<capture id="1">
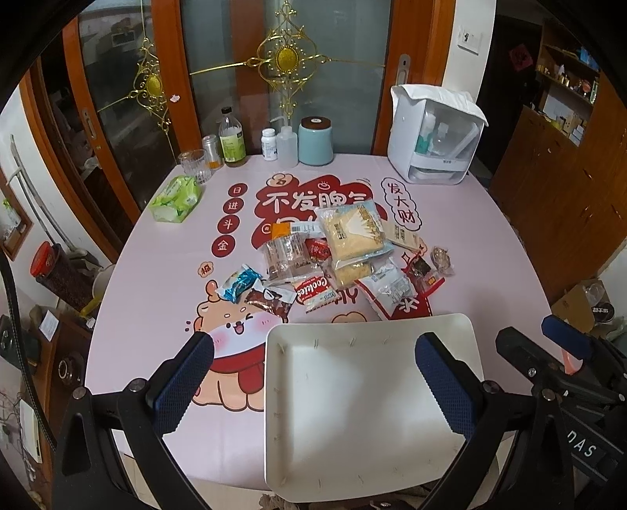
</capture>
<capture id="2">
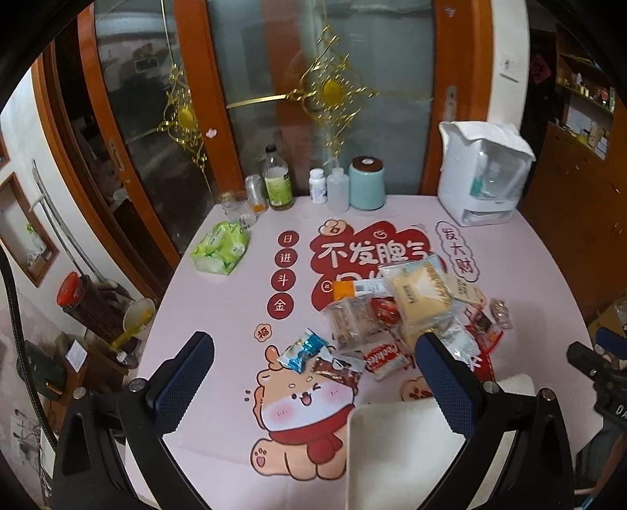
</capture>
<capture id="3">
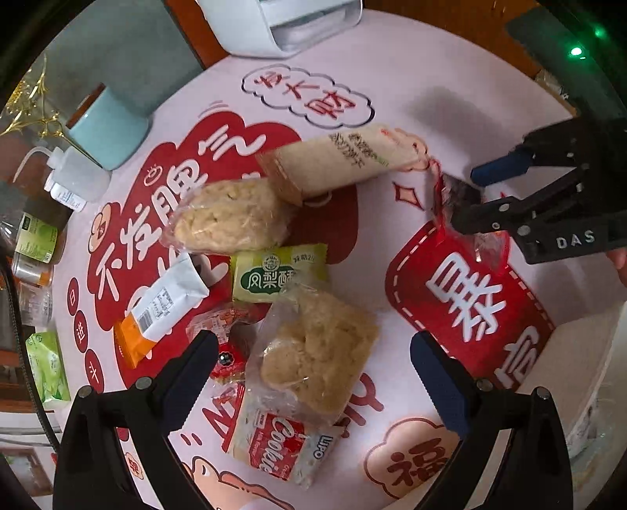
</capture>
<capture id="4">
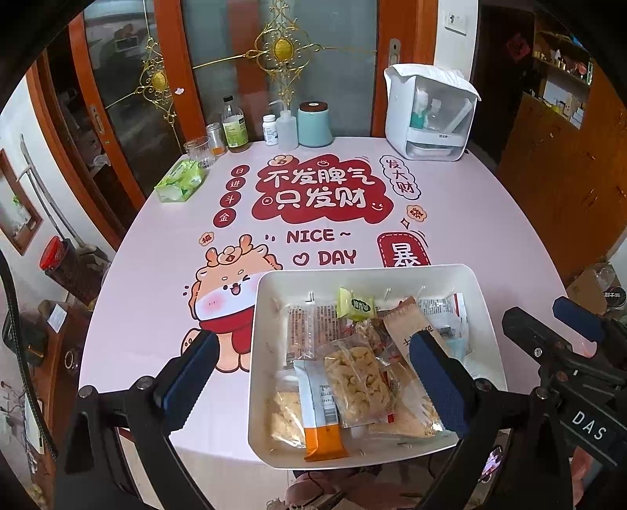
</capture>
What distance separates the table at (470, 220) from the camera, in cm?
about 48.3cm
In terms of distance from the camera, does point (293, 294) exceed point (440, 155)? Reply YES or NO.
NO
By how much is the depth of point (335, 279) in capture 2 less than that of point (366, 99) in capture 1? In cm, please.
9.9cm
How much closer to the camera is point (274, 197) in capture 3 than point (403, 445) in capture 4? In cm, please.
6.1cm
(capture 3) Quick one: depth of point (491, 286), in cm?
about 14.6cm
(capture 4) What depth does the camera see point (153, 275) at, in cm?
about 42.3cm
